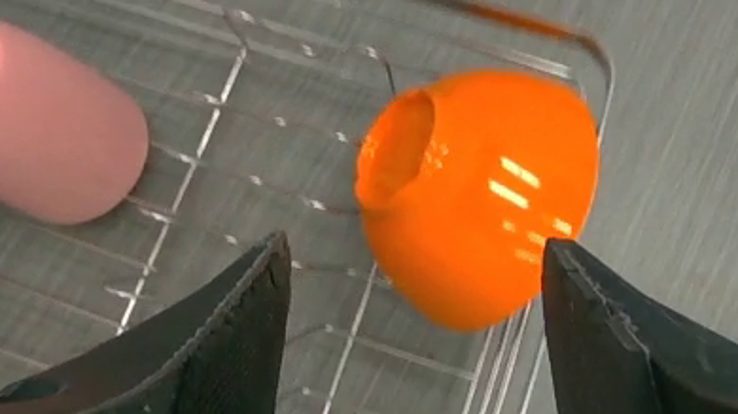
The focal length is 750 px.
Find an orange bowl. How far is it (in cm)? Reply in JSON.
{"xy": [479, 163], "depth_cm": 27.5}
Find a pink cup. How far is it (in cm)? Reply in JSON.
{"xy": [25, 121], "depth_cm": 30.5}
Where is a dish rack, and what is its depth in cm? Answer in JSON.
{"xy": [260, 50], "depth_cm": 43.3}
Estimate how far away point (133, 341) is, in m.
0.091
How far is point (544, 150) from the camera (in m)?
0.282
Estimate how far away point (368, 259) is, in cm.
39.4
